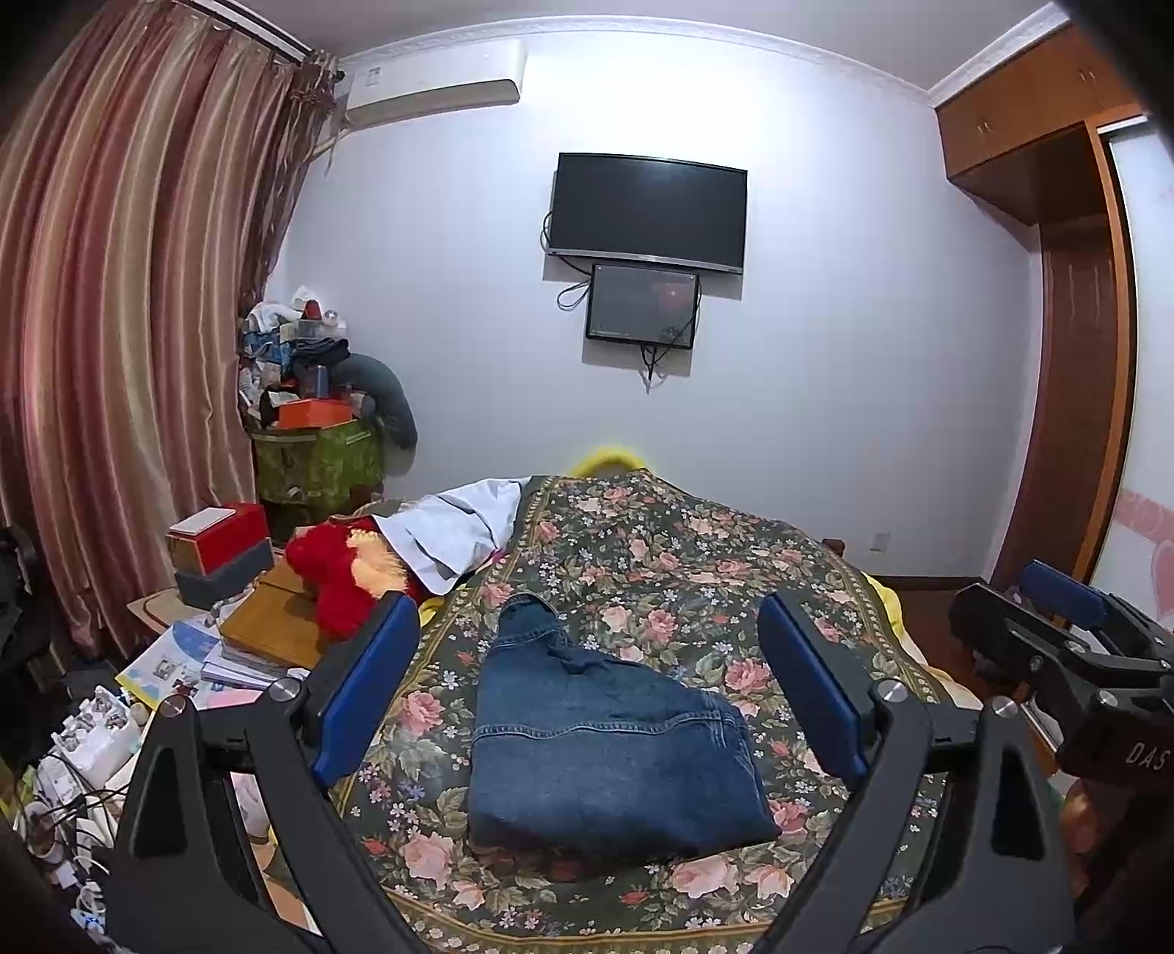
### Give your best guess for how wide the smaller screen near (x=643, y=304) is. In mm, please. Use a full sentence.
Width-wise, the smaller screen near (x=643, y=304) comes in at 399 mm.

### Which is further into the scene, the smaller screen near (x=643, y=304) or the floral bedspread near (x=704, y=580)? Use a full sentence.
Of the smaller screen near (x=643, y=304) and the floral bedspread near (x=704, y=580), the one farther from the camera is the smaller screen.

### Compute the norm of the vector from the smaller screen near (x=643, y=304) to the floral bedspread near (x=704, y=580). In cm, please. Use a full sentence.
The distance separating the smaller screen near (x=643, y=304) and the floral bedspread near (x=704, y=580) is roughly 116.8 cm.

